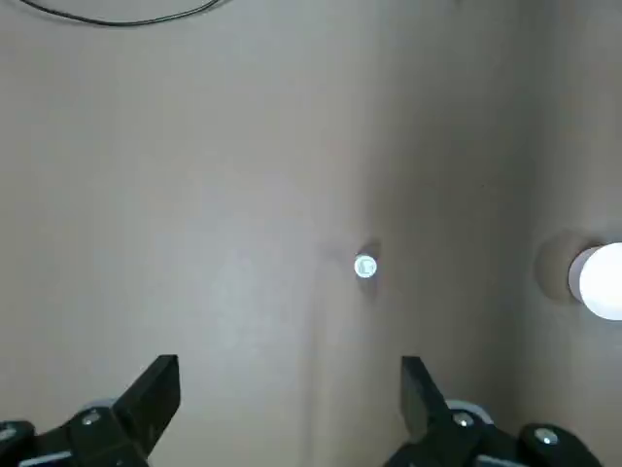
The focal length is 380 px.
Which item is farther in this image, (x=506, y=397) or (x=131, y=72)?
(x=506, y=397)

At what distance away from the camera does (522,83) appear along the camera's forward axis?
59.3 centimetres

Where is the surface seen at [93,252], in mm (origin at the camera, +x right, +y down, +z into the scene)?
(-363, 23, 620)

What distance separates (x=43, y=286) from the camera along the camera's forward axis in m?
0.63

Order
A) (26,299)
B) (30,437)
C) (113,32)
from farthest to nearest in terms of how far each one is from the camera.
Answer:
(26,299), (113,32), (30,437)

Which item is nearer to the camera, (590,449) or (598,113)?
(598,113)

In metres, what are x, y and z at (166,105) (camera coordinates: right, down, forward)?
(-0.233, -0.213, 0.599)

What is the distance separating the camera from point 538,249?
615 mm

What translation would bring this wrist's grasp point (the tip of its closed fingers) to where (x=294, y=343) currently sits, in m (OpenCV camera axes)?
(-0.021, 0.125, 0.476)

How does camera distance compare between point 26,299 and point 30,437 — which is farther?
point 26,299

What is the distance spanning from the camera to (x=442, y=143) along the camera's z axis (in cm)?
60.2

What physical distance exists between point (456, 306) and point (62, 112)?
715 millimetres

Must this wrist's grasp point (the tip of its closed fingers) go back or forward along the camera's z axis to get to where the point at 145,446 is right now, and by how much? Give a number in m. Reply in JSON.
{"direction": "back", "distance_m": 0.038}

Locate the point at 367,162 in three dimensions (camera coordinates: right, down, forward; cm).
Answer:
(8.8, -12.2, 60.5)

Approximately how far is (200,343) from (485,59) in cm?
65.2

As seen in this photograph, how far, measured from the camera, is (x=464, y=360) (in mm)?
632

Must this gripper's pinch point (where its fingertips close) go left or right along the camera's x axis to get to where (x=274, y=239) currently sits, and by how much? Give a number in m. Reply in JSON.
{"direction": "left", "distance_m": 0.054}

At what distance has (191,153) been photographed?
605 millimetres

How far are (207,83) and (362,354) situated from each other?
50.8cm

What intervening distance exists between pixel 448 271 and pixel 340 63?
14.84 inches

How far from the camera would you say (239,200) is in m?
0.61

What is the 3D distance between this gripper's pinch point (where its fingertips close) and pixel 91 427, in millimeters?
78

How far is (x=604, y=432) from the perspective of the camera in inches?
25.24

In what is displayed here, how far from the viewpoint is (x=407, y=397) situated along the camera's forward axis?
133 mm

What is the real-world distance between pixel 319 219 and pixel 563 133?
415 mm

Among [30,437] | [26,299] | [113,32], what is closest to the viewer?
[30,437]

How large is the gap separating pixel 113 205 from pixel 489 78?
2.096 ft
